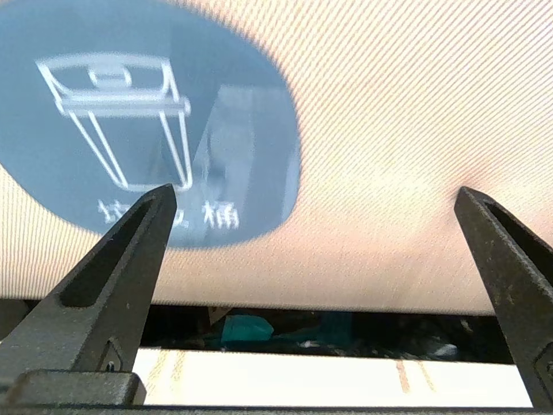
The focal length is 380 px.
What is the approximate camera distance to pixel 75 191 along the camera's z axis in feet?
0.486

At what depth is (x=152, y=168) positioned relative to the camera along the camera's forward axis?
140 mm

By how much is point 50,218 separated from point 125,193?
3.8 cm

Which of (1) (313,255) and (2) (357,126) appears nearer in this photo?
(2) (357,126)

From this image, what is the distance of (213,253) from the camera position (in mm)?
172

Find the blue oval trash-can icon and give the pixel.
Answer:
(118, 114)

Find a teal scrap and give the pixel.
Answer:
[243,329]

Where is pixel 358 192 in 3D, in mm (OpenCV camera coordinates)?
(33, -6, 149)

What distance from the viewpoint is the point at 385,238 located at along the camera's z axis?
6.55 inches

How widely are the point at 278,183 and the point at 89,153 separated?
0.069m

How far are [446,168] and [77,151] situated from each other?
0.133 metres

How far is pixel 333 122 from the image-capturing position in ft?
0.410

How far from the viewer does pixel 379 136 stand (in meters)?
0.129

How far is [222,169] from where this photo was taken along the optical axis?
141mm

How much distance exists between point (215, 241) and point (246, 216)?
21 mm

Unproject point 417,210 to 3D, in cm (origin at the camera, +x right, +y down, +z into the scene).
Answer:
(5.9, 0.1, 15.5)

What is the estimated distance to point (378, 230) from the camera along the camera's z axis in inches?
6.42
